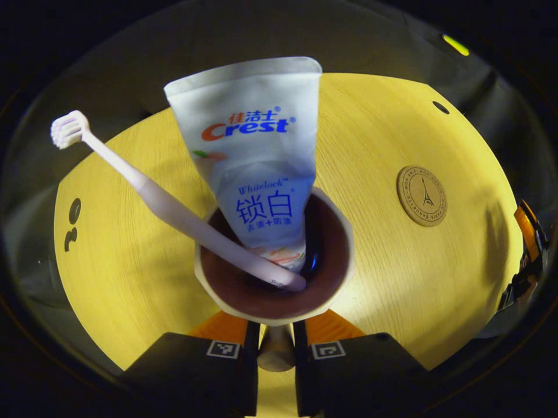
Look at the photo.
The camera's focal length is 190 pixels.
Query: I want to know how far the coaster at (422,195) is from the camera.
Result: About 19.5 centimetres.
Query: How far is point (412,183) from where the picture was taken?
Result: Somewhere near 19.9 centimetres.
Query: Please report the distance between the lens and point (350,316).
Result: Approximately 15.7 centimetres.
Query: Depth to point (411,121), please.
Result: About 23.7 centimetres from the camera.
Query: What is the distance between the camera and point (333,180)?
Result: Looks like 20.0 centimetres.
